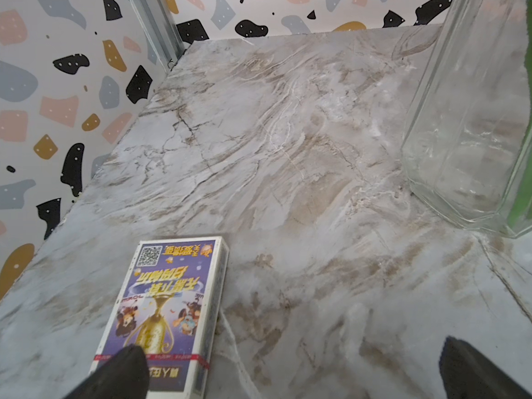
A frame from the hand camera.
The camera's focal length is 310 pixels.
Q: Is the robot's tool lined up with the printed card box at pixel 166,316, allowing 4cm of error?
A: No.
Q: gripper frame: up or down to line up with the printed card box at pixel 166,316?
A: Down.
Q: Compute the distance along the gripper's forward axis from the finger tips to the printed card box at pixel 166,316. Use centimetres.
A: Roughly 6.3cm.
